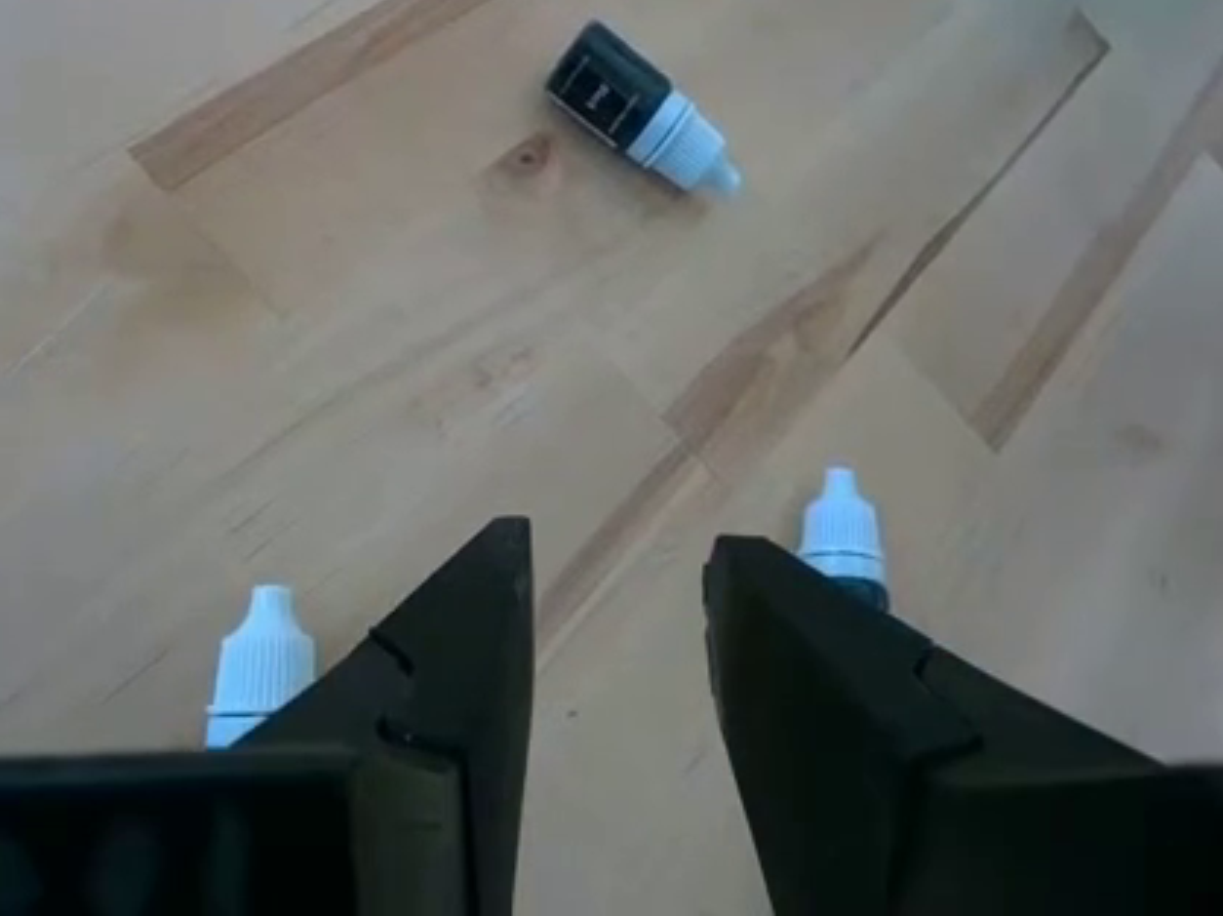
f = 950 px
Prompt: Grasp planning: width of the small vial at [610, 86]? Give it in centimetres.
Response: 1.7 cm

